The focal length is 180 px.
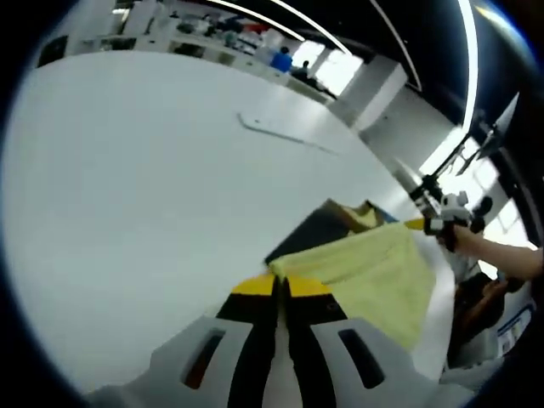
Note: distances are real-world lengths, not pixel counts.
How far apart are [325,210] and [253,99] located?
13.20 inches

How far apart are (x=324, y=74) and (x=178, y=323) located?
618.7 cm

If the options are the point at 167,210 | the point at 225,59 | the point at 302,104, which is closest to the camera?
the point at 167,210

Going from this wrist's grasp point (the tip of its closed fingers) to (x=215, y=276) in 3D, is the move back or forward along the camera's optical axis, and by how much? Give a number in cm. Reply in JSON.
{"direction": "back", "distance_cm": 2.1}

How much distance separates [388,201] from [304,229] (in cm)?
34.9

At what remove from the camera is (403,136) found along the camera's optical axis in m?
3.480

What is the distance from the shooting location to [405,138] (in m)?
3.440

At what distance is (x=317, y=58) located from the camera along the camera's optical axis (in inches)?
184.17

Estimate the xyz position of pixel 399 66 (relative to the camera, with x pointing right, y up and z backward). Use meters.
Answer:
(2.718, 3.009, -2.549)

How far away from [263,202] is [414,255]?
11.71 inches

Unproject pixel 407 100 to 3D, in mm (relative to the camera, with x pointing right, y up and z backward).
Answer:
(3309, 2544, -3249)

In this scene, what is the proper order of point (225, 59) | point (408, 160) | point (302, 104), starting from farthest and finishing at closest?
point (408, 160) → point (225, 59) → point (302, 104)

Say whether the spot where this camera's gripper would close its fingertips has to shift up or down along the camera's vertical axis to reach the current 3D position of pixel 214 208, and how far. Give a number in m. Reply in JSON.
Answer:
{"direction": "up", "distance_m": 0.043}

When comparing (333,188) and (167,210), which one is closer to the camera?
(167,210)

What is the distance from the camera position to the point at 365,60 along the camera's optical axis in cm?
352.9

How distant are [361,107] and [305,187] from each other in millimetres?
4226

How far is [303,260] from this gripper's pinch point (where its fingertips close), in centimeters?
2.2

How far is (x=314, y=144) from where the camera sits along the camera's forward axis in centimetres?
36.6

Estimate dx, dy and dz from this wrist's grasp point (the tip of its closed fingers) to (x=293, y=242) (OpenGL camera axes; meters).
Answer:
(0.015, 0.013, -0.029)

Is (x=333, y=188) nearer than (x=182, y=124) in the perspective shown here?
No

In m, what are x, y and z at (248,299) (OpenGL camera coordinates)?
(-0.015, -0.050, -0.079)

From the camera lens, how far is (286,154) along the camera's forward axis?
26.9 centimetres

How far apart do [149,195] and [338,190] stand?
255 millimetres

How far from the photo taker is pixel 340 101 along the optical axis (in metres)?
2.194

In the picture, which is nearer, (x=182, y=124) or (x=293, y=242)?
(x=293, y=242)

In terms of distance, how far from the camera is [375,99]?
321.3cm

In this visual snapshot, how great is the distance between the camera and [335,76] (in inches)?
169.91
